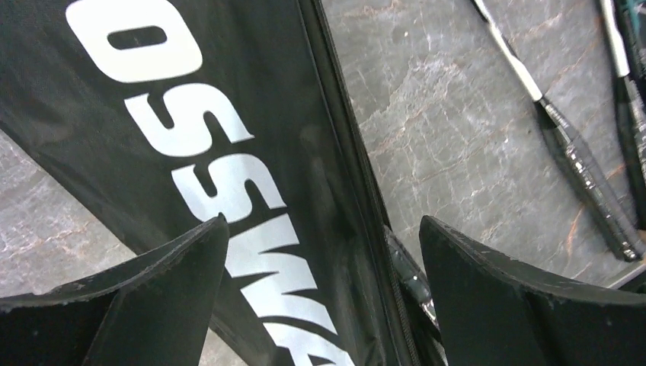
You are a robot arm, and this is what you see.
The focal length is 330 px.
[request] depth check: moving the bag near (176, 107) to the dark racket shaft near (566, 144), does it go closer to the camera or farther from it?
[reply] Farther
[request] Which side of the bag near (176, 107) are the jaws on in the picture, left or right?
[reply] Right
[request] Direction check: does moving the dark racket shaft to the bag near (176, 107) mean going left or right in the image?
[reply] Left
